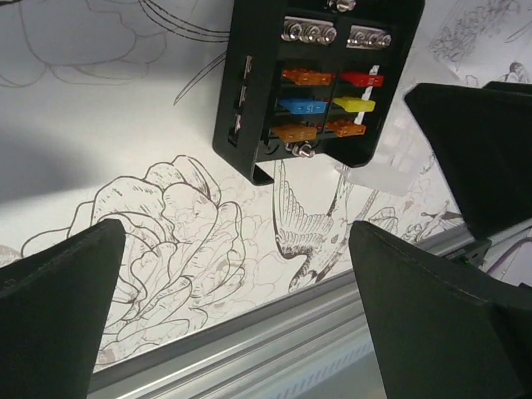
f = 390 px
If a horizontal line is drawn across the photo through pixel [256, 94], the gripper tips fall below it.
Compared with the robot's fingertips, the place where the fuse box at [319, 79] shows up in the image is higher.
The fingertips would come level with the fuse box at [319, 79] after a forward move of 0.060 m.
